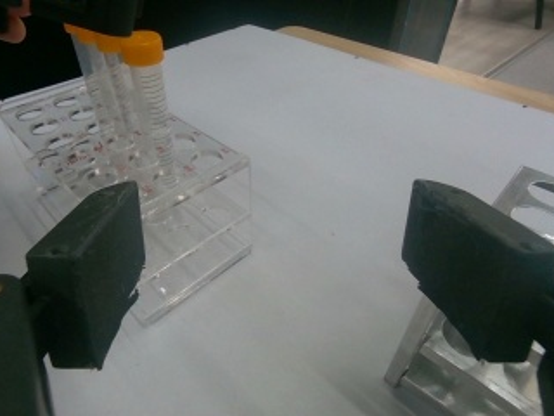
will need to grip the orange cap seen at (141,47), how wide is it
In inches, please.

The real-world width of the orange cap seen at (141,47) is close to 0.8 inches.

